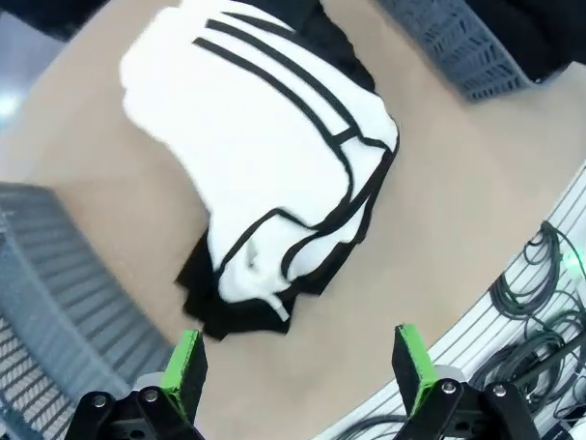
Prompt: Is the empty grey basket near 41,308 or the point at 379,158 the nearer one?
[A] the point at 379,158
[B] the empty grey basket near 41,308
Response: [A] the point at 379,158

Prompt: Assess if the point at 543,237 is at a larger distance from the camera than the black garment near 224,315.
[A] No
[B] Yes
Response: [B] Yes

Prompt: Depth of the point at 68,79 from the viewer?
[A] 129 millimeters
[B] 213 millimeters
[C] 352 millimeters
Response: [C] 352 millimeters

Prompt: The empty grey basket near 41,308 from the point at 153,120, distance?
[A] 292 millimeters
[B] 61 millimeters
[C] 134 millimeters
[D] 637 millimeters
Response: [A] 292 millimeters

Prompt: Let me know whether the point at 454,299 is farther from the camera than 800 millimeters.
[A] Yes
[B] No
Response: [B] No

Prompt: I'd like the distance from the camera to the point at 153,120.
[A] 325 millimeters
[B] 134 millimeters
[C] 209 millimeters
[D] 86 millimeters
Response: [A] 325 millimeters

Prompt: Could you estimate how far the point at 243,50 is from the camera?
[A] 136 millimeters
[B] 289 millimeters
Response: [B] 289 millimeters

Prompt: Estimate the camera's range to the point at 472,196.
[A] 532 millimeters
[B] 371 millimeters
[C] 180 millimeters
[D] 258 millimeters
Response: [B] 371 millimeters

